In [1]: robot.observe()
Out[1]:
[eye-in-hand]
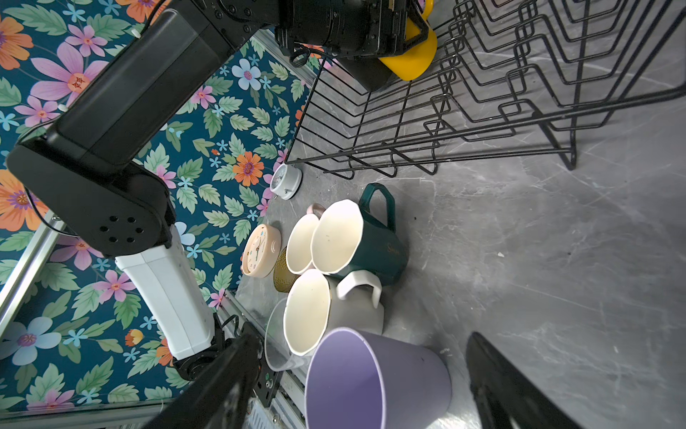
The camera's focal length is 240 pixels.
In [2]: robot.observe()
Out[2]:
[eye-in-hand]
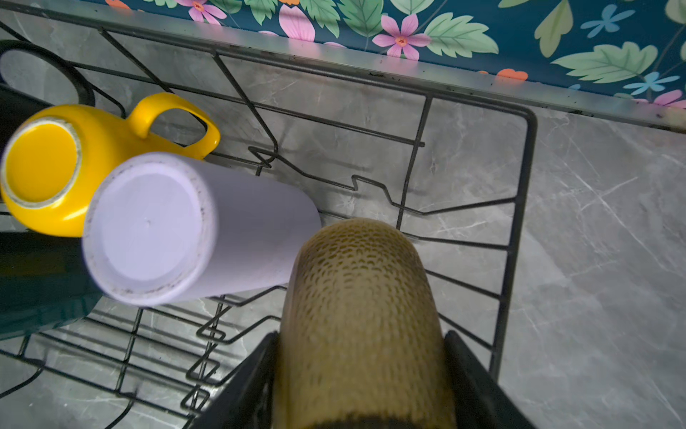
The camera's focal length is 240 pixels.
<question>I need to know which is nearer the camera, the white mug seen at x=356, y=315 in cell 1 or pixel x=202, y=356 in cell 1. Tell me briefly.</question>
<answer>The white mug seen at x=356, y=315 in cell 1 is nearer.</answer>
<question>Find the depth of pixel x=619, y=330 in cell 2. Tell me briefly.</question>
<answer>Roughly 22.5 cm.</answer>
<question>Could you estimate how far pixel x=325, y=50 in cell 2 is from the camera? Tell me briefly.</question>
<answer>Roughly 29.0 cm.</answer>
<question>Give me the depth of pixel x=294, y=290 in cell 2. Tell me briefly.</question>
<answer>Roughly 9.1 cm.</answer>
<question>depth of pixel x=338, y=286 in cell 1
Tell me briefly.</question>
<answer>25.8 cm.</answer>
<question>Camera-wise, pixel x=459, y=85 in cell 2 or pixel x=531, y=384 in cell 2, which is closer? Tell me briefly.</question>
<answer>Pixel x=531, y=384 in cell 2 is closer to the camera.</answer>
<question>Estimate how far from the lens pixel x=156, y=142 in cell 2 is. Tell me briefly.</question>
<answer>Depth: 17.3 cm.</answer>
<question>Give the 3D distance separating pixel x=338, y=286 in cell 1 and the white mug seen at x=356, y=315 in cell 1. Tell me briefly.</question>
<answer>Around 4.2 cm.</answer>
